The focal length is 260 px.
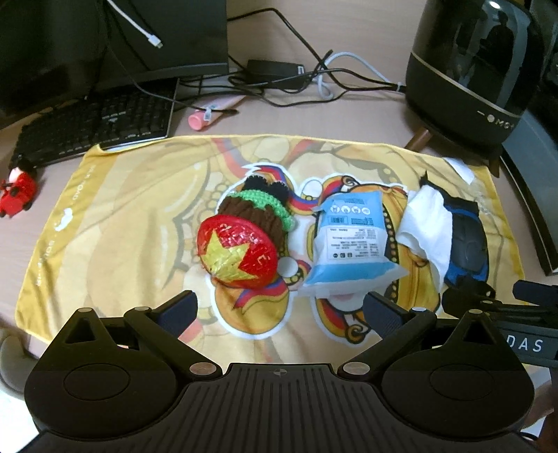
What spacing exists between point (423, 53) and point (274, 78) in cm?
26.1

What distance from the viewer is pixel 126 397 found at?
0.043m

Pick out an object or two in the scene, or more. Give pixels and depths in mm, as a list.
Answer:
- yellow printed cloth (122,216): 279 mm
- white paper towel (429,230): 248 mm
- black keyboard (94,129): 338 mm
- crocheted toy (251,233): 200 mm
- blue-and-white tissue pack (352,240): 220 mm
- dark round appliance (471,70): 206 mm

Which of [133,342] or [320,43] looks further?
[320,43]

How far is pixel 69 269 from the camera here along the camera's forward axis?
239mm

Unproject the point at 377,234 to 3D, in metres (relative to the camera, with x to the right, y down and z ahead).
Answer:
(0.087, 0.004, 0.224)

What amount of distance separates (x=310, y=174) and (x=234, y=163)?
0.324ft

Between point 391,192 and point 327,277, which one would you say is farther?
point 391,192

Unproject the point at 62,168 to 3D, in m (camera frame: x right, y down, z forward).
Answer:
(-0.387, -0.109, 0.336)

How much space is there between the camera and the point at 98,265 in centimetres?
24.5

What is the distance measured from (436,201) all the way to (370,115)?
0.729 ft

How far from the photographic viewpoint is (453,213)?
0.260 metres

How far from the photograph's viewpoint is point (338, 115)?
40.1cm

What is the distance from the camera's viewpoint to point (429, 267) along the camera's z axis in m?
0.250

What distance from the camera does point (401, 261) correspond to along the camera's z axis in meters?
0.256

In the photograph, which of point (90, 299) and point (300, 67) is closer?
point (90, 299)

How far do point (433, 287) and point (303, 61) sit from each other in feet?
1.485

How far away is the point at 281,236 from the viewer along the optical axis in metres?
0.232
